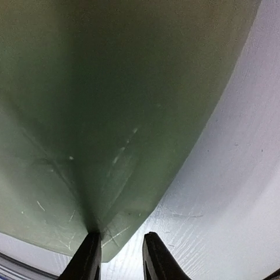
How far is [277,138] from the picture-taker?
76 millimetres

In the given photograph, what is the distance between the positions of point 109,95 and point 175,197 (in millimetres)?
58

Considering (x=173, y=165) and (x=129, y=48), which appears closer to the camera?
(x=129, y=48)

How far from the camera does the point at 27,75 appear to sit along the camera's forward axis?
0.222 ft

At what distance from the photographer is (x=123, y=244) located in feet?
0.39

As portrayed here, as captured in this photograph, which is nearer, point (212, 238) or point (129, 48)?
point (129, 48)

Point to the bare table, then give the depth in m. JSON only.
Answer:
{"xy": [242, 146], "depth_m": 0.079}

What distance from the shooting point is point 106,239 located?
0.12 m

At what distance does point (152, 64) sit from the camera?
6.5cm

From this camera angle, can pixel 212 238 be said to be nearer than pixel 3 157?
No

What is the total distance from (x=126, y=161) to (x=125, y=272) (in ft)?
0.38

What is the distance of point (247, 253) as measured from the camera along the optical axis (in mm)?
121

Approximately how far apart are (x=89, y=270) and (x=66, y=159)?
0.162 ft

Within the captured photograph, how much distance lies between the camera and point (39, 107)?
0.245ft

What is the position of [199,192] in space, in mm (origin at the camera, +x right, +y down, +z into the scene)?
(29, 25, 93)

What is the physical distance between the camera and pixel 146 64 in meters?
0.07

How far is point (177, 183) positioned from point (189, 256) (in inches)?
2.88

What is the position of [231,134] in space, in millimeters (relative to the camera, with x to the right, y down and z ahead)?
(38, -2, 77)
